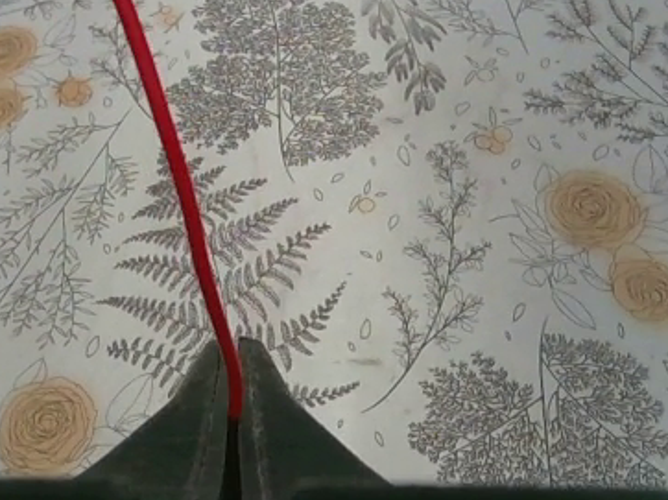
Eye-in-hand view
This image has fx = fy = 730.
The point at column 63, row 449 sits 26.0 centimetres from the camera.
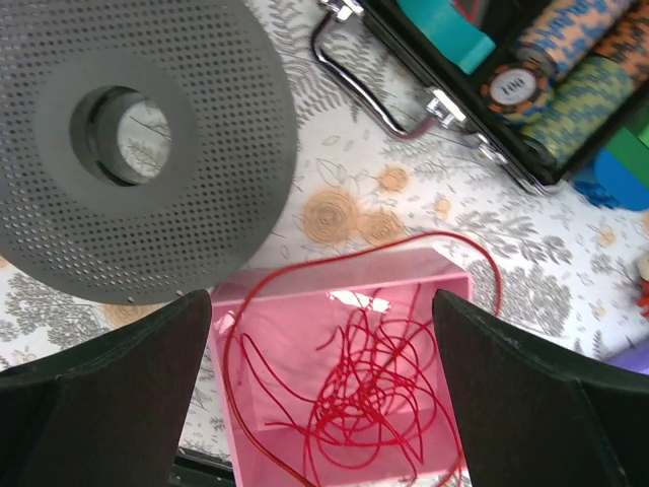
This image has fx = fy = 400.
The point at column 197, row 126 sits 22.2 centimetres from the camera.
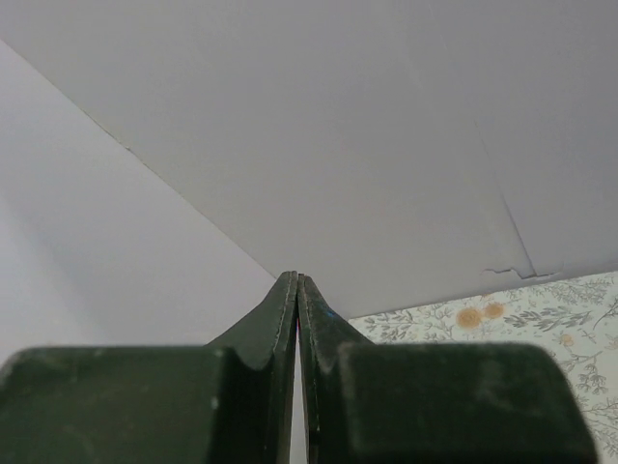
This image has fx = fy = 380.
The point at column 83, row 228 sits 46.5 centimetres from the camera.
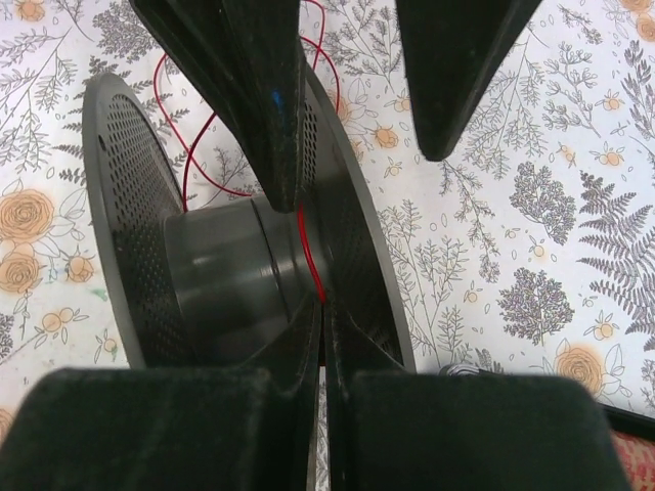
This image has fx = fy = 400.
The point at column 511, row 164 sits 34.3 centimetres from the camera.
